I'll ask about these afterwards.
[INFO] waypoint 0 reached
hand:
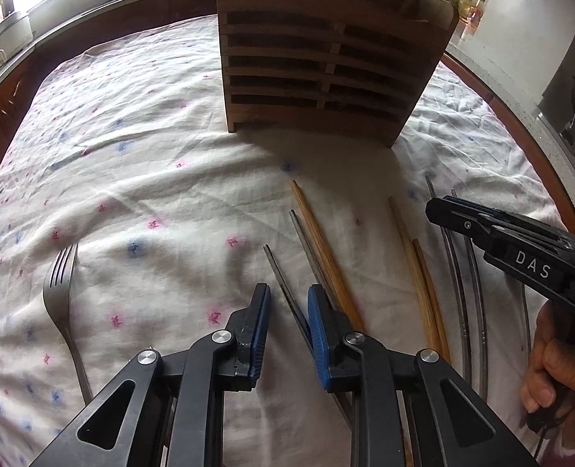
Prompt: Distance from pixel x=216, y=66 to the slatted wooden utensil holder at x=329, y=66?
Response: 16.3 centimeters

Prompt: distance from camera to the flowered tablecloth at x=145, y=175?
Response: 15.0 centimeters

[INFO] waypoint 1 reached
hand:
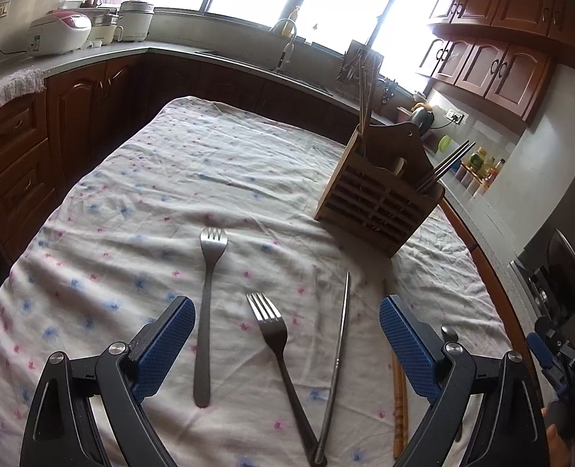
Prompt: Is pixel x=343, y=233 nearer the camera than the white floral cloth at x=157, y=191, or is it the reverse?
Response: the white floral cloth at x=157, y=191

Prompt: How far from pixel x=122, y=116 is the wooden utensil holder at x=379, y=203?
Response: 137.8 centimeters

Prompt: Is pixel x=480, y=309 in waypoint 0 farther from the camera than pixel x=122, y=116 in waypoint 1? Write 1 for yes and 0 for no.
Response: 0

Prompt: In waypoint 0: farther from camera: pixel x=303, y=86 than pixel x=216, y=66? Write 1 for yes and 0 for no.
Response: 0

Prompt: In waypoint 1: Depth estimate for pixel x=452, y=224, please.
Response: 68.2 centimeters

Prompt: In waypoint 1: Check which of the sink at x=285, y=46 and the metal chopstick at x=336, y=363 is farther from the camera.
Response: the sink

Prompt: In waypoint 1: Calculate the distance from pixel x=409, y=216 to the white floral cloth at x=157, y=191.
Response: 34.1 centimeters

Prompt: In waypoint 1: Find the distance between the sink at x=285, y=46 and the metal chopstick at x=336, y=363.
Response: 185.7 centimeters

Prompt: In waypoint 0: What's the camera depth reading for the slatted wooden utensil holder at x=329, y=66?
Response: 13.2 centimeters

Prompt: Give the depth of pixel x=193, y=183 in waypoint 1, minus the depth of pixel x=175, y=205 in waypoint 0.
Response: 16.9 centimeters

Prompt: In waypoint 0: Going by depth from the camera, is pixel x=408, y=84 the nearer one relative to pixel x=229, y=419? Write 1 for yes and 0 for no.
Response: 0

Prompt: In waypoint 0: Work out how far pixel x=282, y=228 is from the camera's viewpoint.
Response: 14.5 centimeters

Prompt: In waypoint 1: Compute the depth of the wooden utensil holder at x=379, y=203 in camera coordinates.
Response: 32.3 centimeters

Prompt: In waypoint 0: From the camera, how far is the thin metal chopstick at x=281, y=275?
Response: 13.2 centimeters

